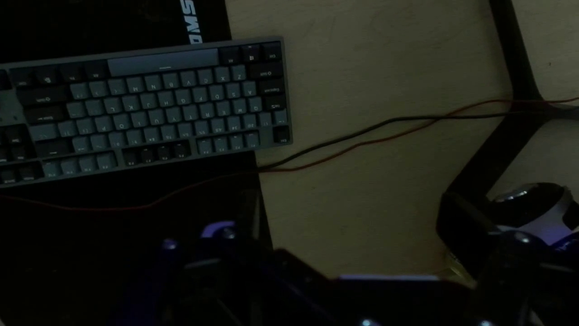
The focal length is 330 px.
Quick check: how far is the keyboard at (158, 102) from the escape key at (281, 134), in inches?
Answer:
6 in
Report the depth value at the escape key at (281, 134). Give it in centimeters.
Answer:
42 cm
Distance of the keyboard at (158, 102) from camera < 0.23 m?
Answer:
no
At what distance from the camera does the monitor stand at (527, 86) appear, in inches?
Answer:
18 in
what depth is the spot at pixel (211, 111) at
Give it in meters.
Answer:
0.39 m
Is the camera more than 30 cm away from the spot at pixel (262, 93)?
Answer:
yes
